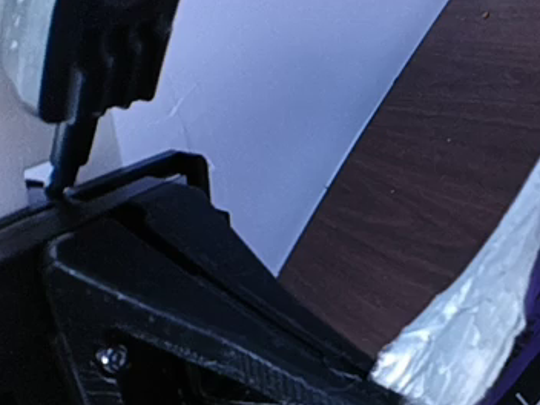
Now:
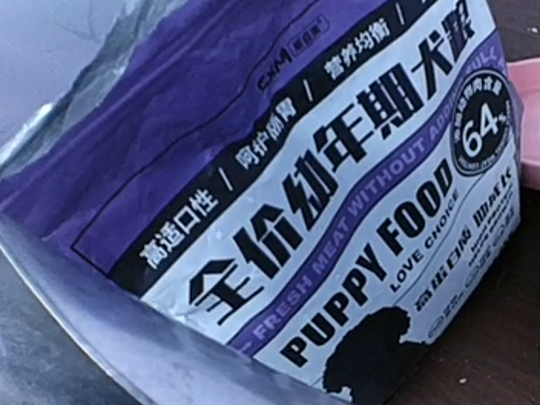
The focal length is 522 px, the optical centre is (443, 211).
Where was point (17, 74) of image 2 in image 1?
hidden
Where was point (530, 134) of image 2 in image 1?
out of view
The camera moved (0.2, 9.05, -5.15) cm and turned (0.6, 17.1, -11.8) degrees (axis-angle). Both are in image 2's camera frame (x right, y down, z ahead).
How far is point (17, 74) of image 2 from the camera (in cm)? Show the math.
Same point in image 1: hidden, so can't triangulate
Estimated depth: about 46.1 cm
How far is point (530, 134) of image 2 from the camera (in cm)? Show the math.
Same point in image 1: out of view, so can't triangulate
Estimated depth: about 45.6 cm
